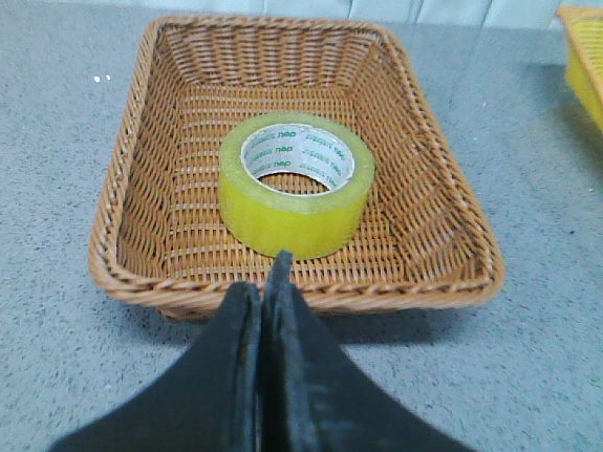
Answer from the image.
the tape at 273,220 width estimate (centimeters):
10.2
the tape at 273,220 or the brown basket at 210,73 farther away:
brown basket
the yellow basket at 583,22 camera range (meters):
0.546
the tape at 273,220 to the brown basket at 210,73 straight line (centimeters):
24.6
